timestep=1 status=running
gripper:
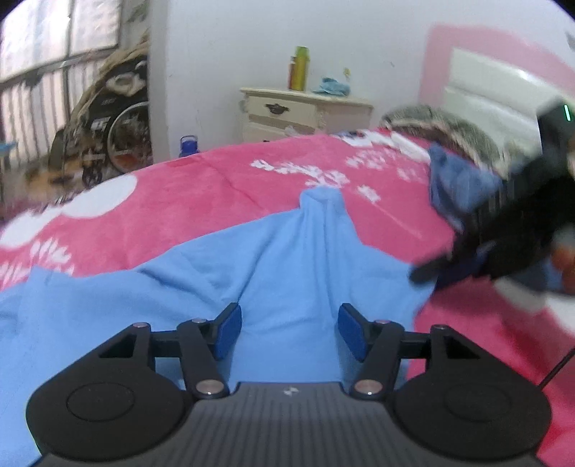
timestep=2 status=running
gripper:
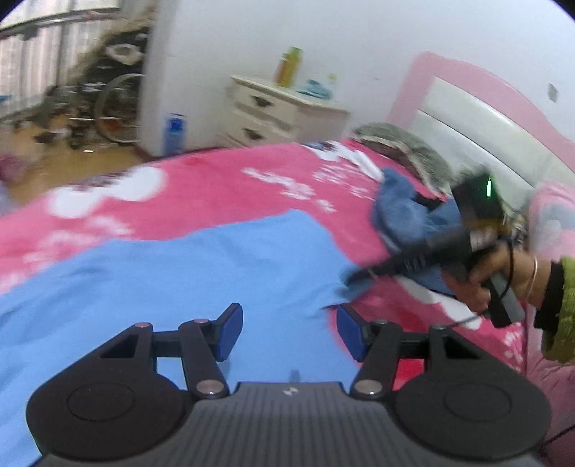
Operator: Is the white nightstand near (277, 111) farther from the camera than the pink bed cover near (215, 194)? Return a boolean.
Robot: True
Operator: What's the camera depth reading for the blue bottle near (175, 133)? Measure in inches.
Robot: 46.4 inches.
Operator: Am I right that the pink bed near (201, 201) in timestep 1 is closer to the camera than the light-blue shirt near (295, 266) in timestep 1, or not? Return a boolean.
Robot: False
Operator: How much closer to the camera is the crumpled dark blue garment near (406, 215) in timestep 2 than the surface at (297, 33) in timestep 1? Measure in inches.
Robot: 28.4 inches.
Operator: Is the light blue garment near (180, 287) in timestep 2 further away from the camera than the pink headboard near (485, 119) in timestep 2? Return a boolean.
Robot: False
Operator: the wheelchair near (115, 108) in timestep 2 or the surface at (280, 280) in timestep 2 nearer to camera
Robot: The surface at (280, 280) in timestep 2.
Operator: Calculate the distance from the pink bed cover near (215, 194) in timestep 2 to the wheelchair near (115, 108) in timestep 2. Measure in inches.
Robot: 60.0 inches.
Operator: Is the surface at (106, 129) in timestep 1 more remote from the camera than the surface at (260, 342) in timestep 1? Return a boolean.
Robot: True
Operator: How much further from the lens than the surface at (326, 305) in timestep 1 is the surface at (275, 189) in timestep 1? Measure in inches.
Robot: 5.4 inches.
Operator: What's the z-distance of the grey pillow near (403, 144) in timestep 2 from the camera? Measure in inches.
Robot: 32.5 inches.
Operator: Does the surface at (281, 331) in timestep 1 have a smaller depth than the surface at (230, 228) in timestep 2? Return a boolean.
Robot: True
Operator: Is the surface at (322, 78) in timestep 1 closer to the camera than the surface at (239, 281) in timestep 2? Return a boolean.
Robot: False
